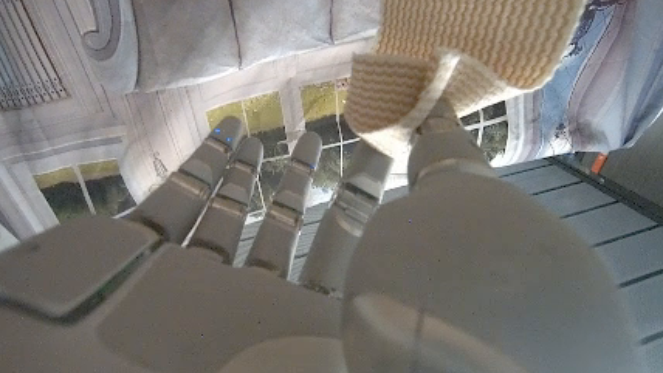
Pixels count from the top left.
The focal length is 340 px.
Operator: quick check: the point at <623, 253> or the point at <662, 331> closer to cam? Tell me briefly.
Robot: the point at <662, 331>
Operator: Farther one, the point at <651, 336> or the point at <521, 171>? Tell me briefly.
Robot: That's the point at <521, 171>.
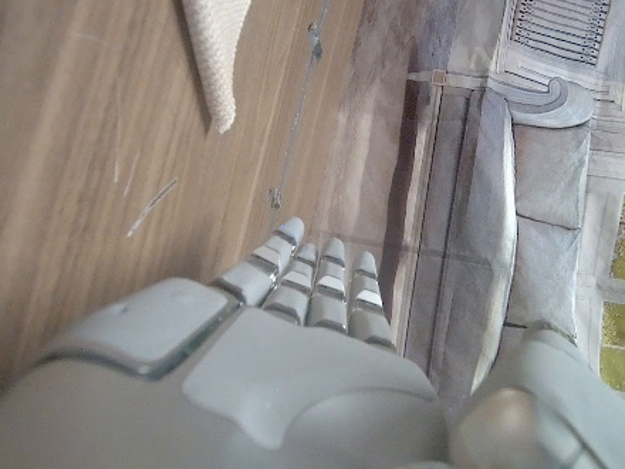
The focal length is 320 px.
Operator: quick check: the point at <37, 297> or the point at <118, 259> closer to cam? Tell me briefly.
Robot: the point at <37, 297>
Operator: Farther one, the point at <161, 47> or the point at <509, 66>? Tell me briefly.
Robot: That's the point at <509, 66>.
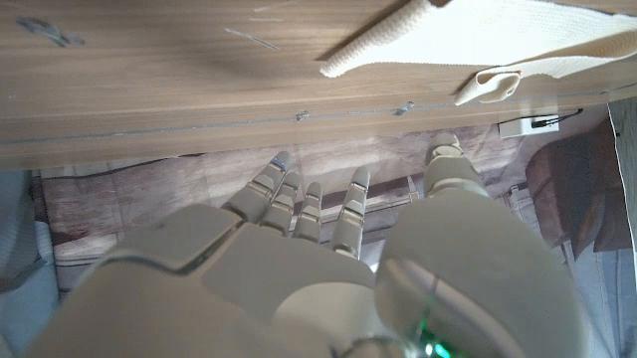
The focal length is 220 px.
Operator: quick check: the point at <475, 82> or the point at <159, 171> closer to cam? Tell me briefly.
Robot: the point at <475, 82>
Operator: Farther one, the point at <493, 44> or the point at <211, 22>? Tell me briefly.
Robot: That's the point at <493, 44>.
